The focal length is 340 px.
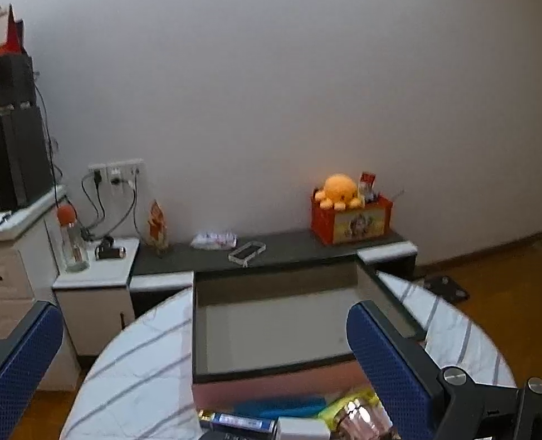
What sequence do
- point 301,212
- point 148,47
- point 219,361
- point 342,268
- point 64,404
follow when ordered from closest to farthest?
point 219,361 < point 342,268 < point 64,404 < point 148,47 < point 301,212

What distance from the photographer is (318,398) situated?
35.1 centimetres

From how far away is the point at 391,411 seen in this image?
3.28 inches

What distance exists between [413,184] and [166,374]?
1631 mm

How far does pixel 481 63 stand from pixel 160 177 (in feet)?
6.191

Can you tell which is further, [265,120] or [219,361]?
[265,120]

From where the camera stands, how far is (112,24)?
3.700 feet

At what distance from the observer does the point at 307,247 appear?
1437 millimetres

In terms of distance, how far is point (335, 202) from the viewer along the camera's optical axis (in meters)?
1.408

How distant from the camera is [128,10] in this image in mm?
1125

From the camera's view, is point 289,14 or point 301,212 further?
point 301,212

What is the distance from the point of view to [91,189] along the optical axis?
1.326 metres

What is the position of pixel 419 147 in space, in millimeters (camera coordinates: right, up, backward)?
(784, 359, -1644)

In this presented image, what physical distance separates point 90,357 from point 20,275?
0.524m

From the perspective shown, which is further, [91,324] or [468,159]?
[468,159]

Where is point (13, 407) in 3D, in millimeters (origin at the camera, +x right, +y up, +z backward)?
(-65, -53, -62)

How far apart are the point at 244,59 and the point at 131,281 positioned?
0.999 metres

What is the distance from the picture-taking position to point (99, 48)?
1148mm

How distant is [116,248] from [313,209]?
0.871m

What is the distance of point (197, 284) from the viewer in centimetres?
53.2

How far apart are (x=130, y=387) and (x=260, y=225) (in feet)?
4.062

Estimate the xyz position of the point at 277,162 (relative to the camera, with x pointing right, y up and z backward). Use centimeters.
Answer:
(3.0, 24.8, -149.5)

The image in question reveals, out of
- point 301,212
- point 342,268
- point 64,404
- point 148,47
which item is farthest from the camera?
point 301,212
